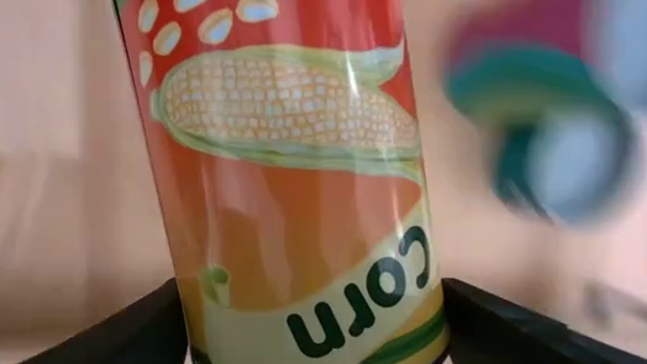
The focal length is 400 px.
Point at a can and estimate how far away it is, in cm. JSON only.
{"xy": [272, 79], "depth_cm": 7.3}
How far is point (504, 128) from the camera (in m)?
0.214
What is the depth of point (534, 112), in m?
0.177
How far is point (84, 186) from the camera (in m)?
0.183
